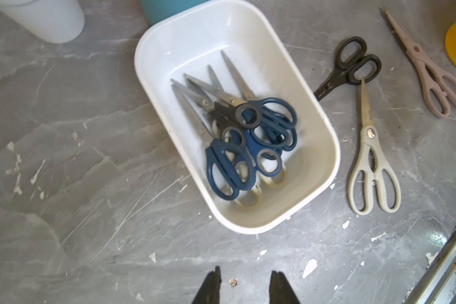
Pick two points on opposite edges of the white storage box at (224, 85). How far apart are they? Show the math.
Actual size: about 24.3 cm
Opposite edges: (183, 12), (295, 211)
Apparent size = sqrt((295 - 183)^2 + (211 - 12)^2) = 228 px
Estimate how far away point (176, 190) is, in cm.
26.6
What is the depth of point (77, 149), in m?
0.256
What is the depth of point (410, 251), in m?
0.298
